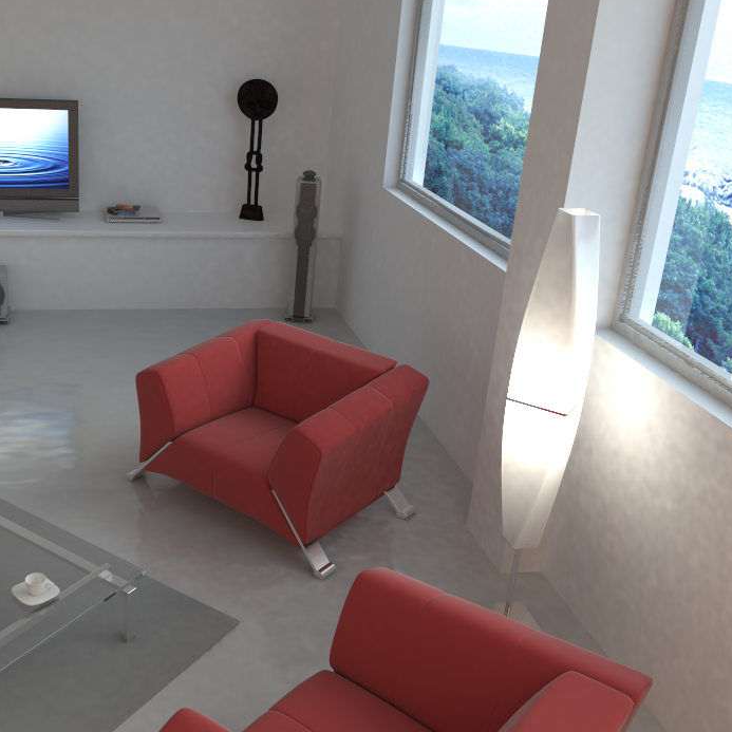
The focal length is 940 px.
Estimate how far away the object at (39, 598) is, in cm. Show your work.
Edge pixels: (16, 599), (54, 583)
Actual size ≈ 15.2 cm
Size in the image = √((54 - 16)² + (599 - 583)²) = 41 px
Distance = focal length × actual size / size in the image = 940 × 15.2 / 41 = 348.5 cm
